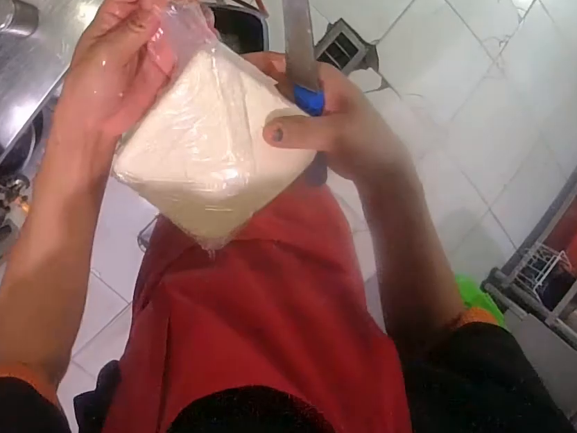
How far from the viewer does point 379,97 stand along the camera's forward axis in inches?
56.85

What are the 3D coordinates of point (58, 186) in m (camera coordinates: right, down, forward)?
(-0.173, -0.019, 0.291)

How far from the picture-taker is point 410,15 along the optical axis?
1356mm

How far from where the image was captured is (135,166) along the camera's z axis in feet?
0.969

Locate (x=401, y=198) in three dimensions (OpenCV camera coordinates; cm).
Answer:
(9.7, -1.3, 35.7)

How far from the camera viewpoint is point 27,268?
29.3 centimetres

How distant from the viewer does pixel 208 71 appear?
0.824 feet

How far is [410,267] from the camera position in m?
0.383

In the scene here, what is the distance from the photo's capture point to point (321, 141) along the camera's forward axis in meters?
0.296

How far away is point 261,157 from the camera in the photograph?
0.987 ft

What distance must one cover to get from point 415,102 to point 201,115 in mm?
1346

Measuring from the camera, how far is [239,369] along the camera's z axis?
252mm

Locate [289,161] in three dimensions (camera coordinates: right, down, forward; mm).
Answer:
(1, -39, 309)
